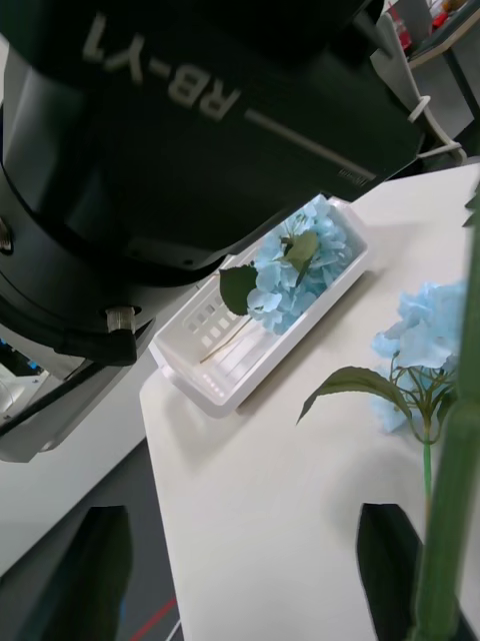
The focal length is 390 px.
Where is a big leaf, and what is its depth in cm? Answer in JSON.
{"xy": [234, 285], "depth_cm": 63.0}
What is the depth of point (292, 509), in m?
0.387
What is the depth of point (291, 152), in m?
0.095
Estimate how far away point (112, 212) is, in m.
0.105
